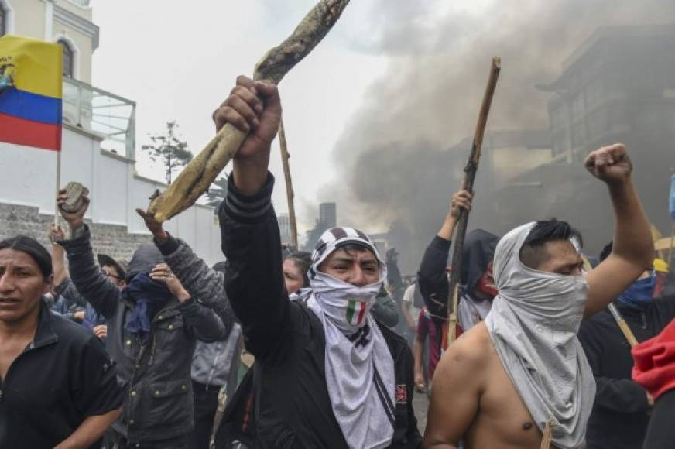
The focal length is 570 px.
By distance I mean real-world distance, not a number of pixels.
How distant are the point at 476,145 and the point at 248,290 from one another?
152cm

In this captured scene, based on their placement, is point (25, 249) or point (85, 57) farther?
point (85, 57)

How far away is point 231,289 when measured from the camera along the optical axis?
1546 millimetres

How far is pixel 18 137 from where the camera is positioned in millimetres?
4586

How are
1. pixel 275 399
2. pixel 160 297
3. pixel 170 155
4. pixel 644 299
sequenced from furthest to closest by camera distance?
pixel 170 155, pixel 160 297, pixel 644 299, pixel 275 399

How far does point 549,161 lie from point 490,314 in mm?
25557

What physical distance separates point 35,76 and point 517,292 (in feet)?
14.2

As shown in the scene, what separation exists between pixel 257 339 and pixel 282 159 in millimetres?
2761

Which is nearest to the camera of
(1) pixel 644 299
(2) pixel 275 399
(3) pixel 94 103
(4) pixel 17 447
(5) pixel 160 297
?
(2) pixel 275 399

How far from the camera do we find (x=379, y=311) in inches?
172

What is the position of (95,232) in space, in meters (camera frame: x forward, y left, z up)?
(14.21, 5.99, -0.20)

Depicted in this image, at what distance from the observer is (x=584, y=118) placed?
23.2m

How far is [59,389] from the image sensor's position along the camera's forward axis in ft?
7.22

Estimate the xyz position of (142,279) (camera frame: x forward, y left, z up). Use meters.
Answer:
(3.44, 1.17, -0.33)

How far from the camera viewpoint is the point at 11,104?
4.60m

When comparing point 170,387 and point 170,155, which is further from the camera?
point 170,155

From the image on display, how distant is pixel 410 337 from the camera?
9.71 meters

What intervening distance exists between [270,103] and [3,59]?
4.30 m

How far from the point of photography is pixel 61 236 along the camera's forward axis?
3.65m

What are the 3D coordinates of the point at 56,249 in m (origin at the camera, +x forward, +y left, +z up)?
(4.01, 1.97, -0.18)

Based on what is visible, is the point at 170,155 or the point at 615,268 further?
the point at 170,155

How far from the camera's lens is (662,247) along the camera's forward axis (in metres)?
8.18

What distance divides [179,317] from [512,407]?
211cm
